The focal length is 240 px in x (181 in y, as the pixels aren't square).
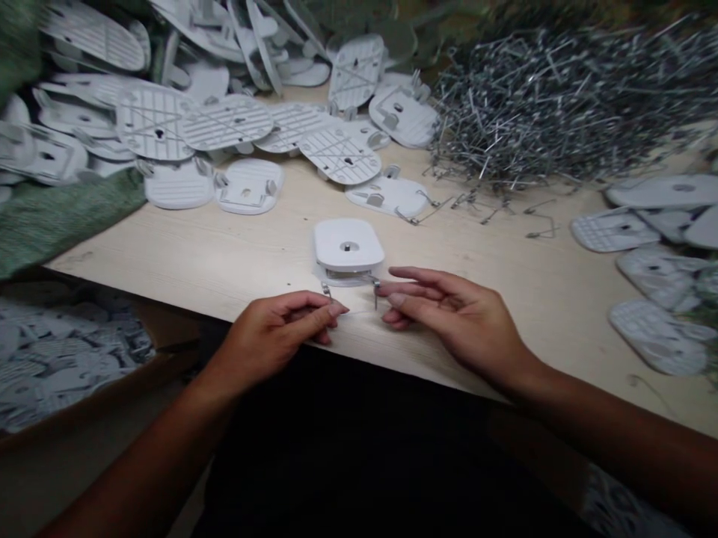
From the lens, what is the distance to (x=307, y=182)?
0.353 meters

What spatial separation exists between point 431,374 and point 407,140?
45.5cm

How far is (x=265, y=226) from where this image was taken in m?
0.320

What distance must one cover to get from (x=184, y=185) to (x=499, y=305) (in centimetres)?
43.2

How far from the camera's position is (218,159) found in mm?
337

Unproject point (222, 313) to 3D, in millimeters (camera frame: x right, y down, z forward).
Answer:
(-165, 71, 269)

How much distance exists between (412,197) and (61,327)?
977 millimetres

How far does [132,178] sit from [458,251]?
474 millimetres

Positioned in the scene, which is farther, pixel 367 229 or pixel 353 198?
pixel 353 198

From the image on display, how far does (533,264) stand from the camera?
371mm

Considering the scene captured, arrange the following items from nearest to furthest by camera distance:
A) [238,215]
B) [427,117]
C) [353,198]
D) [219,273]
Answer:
[219,273] → [238,215] → [353,198] → [427,117]

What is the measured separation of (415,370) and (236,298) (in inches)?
9.62

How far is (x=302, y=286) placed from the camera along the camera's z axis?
30.2cm

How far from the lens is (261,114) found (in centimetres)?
31.7

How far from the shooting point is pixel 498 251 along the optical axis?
369 millimetres

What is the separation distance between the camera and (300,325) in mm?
209

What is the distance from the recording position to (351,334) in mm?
293

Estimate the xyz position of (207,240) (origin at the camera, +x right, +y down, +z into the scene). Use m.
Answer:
(-0.205, -0.052, 0.298)

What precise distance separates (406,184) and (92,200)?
0.418 metres

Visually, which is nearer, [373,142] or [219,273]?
[219,273]

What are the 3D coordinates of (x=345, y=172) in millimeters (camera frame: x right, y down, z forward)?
(-21, -182, 339)

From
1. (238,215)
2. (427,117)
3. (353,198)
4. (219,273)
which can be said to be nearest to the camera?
(219,273)
